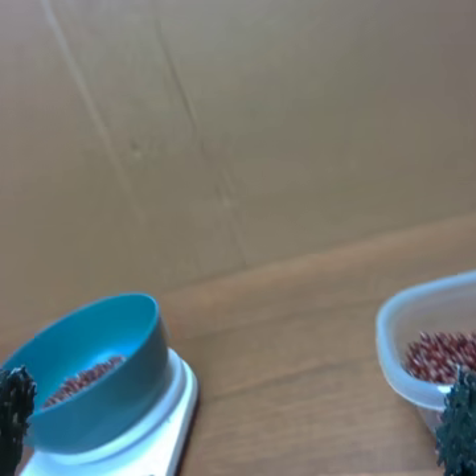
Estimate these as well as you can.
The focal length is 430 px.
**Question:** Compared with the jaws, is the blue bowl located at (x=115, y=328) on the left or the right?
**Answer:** Pretty sure it's left.

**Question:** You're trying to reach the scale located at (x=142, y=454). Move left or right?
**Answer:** Pretty sure it's left.

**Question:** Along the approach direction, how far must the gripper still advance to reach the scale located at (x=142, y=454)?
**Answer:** Roughly 17.1 cm ahead of the tips.

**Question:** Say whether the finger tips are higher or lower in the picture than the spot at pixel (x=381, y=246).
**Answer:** The finger tips are lower in the picture.

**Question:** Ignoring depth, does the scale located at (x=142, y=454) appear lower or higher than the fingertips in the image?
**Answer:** In the image, the scale located at (x=142, y=454) appears lower than the fingertips.

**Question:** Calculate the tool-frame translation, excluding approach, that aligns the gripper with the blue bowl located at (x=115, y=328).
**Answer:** Move 13.8 cm to the left and 21.2 cm down.

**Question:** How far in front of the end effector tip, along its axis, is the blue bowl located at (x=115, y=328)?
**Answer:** Approx. 30.7 cm.

